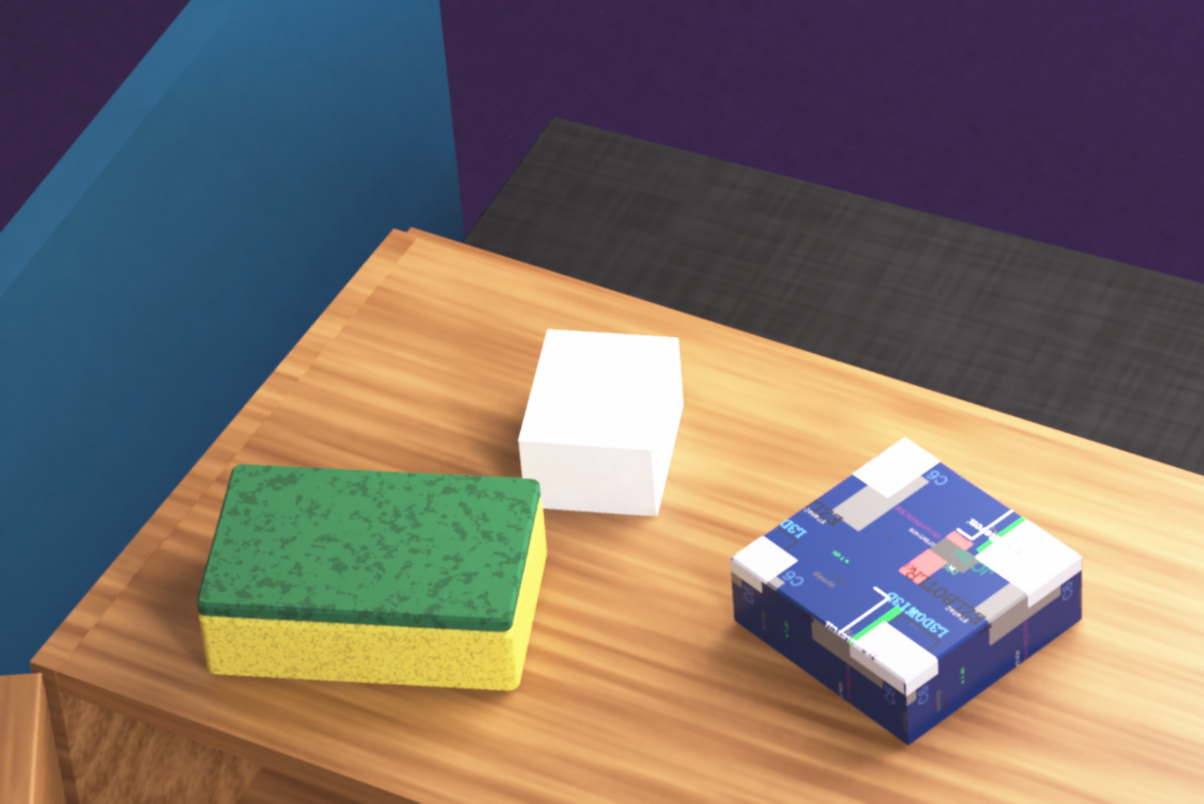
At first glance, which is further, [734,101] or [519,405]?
[734,101]

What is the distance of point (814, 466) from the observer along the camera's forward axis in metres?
1.74

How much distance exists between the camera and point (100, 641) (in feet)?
5.60

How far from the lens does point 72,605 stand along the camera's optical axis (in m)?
2.34

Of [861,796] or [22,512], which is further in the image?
[22,512]

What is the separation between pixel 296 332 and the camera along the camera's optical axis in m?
2.48

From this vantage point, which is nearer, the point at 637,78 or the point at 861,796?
the point at 861,796

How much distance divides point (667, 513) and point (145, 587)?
6.53 inches

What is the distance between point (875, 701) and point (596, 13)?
243.2 centimetres

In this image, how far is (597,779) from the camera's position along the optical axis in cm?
164.9

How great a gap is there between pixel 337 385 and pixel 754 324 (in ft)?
2.13

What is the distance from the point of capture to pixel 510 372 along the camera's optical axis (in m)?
1.78

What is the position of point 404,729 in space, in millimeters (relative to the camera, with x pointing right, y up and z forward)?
(-60, -100, 1669)

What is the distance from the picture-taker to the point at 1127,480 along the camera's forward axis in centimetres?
172.9

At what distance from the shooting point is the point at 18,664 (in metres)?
2.31

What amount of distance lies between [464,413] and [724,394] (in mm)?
84

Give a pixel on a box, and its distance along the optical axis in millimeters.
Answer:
(907, 589), 1659 millimeters

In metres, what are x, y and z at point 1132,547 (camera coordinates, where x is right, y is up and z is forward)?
(0.165, -0.045, 1.707)

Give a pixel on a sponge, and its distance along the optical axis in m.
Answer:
[372,576], 1.673 m
